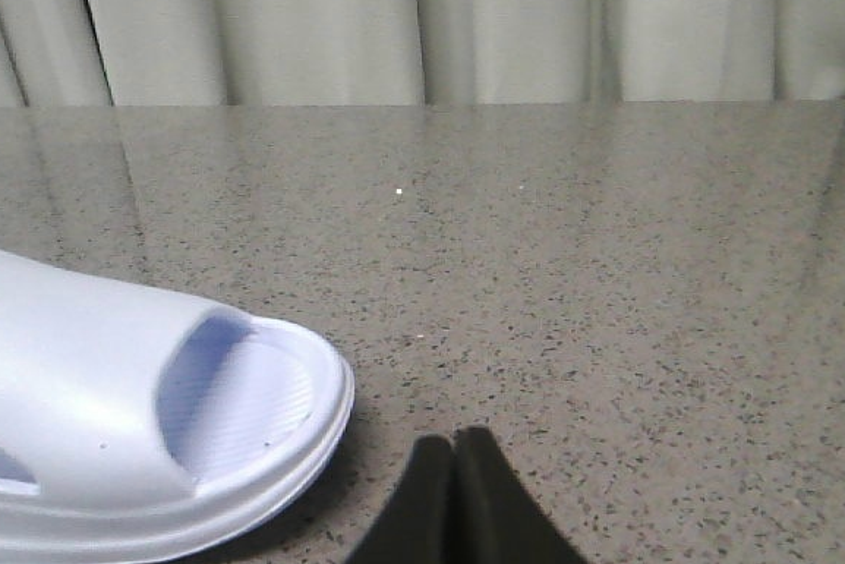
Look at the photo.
How far does the slipper near (158, 419) sit to either side of the jaws?
A) 3.0 inches to the left
B) 3.0 inches to the right
=> A) 3.0 inches to the left
From the tips of the fingers, how far forward along the approach axis is the slipper near (158, 419)?
A) 7.9 inches
B) 4.5 inches
C) 2.6 inches
=> C) 2.6 inches
